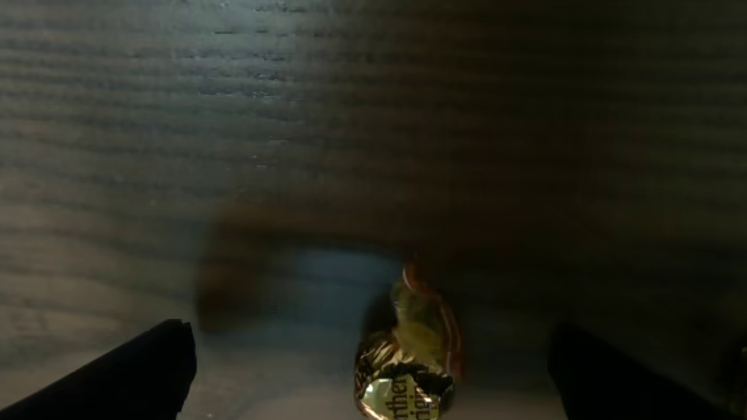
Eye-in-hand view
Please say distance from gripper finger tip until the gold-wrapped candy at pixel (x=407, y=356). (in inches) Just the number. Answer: 0.6
